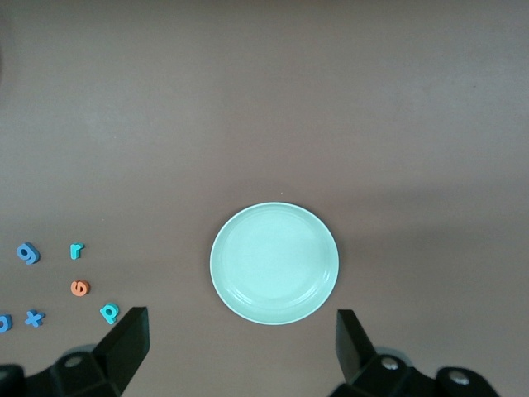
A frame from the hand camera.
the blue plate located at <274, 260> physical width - 19.7 cm.
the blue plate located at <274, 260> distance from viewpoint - 51.1 cm.
